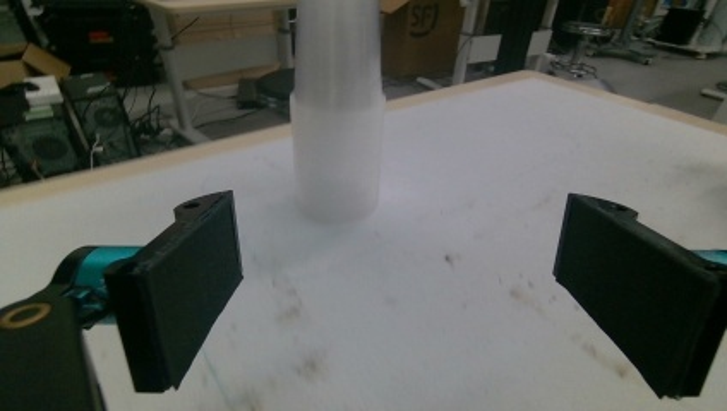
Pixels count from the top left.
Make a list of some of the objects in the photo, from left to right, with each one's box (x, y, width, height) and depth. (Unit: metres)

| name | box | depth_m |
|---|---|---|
| white desk | [0, 74, 727, 337] | 0.246 |
| cardboard box | [0, 45, 70, 42] | 1.766 |
| black computer tower | [38, 0, 121, 87] | 2.150 |
| white desk | [137, 0, 160, 142] | 1.593 |
| cardboard box | [170, 10, 106, 35] | 1.807 |
| translucent plastic cup | [291, 0, 95, 223] | 0.251 |
| cardboard box | [379, 0, 86, 77] | 2.525 |
| stool | [562, 21, 52, 56] | 2.570 |

